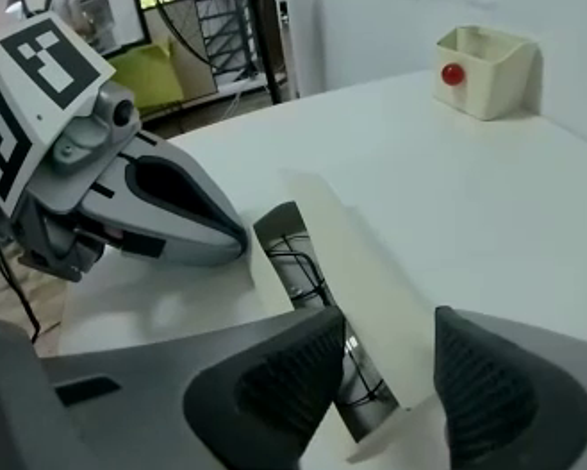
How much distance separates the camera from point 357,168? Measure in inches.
10.7 inches
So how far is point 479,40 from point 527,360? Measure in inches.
16.6 inches
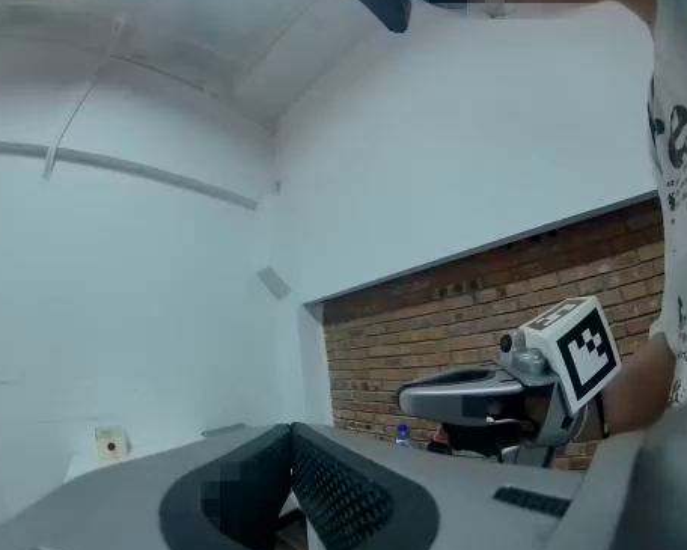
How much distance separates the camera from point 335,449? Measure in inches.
2.8 inches
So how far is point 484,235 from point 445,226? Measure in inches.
7.0 inches
